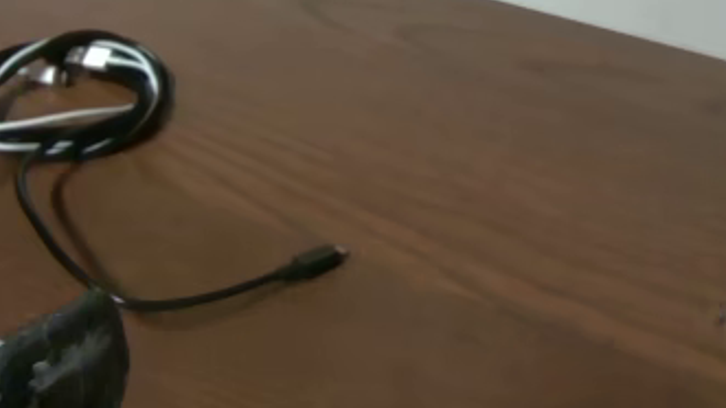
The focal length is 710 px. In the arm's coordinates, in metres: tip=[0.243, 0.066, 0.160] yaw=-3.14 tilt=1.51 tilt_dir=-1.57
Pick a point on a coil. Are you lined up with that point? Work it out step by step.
Coil: pixel (69, 77)
Going straight down, the gripper lands: below the picture
Gap right in the picture: about -0.236 m
Gap up in the picture: about 0.326 m
Picture right, in the arm's axes = (cos(yaw), sin(yaw)) = (cos(-3.14), sin(-3.14)) = (-1.000, -0.002)
Picture up, in the arm's axes = (-sin(yaw), cos(yaw)) = (0.002, -1.000)
Move = gap right * picture right + gap up * picture up = -0.236 * (-1.000, -0.002) + 0.326 * (0.002, -1.000) = (0.237, -0.326) m
Target = tip + move = (0.243, 0.066) + (0.237, -0.326) = (0.480, -0.260) m
Length of the move = sqrt(0.237^2 + (-0.326)^2) = 0.403 m
Lined up (within 0.02 m)? 0.403 >= 0.02, so no
